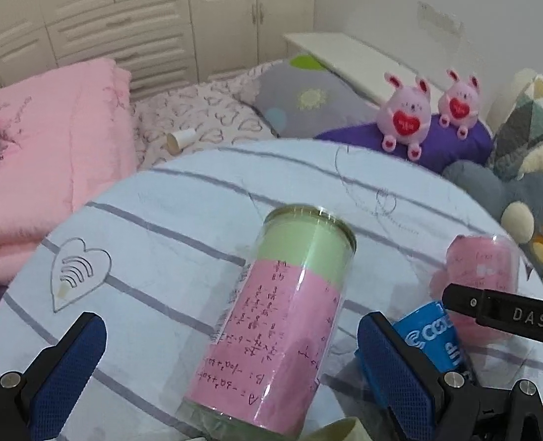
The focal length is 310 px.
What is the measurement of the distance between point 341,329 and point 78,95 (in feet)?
3.382

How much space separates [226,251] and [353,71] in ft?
3.722

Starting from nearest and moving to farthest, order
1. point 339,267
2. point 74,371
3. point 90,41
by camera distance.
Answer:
point 74,371 < point 339,267 < point 90,41

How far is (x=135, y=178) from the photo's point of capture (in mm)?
290

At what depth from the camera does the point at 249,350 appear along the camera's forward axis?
135 mm

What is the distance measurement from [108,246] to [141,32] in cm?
162.2

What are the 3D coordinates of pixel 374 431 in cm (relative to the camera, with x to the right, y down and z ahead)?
(7.3, 13.6, 15.8)

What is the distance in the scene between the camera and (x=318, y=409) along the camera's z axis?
168 millimetres

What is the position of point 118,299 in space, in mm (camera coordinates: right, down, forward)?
(-115, 60, 205)

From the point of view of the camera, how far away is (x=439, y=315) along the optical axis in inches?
5.95

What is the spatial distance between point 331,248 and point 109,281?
0.169m

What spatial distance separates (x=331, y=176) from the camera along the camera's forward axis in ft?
1.000

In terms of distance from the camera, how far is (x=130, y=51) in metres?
1.386

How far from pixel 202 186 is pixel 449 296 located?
234 millimetres

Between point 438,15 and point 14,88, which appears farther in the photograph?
point 438,15

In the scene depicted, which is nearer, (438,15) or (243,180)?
(243,180)

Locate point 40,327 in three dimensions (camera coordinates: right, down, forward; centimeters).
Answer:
(-18.0, 8.6, 18.0)

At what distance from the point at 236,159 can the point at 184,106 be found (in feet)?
3.395

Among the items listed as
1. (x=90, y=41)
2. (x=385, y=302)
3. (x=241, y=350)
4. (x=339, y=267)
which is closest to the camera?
(x=241, y=350)

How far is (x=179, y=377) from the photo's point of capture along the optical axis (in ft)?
0.576

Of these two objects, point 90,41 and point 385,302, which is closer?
point 385,302

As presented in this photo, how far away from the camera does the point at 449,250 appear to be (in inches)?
8.58

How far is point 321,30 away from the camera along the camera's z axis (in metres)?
1.668
